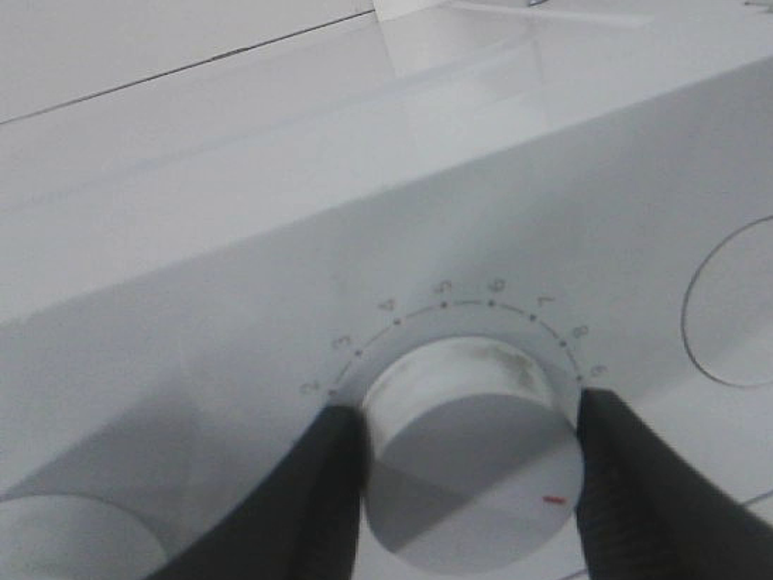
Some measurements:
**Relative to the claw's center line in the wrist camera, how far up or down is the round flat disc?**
1.9 cm up in the tool frame.

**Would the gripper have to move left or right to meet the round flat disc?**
Pretty sure it's right.

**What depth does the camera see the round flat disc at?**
13.3 cm, roughly.

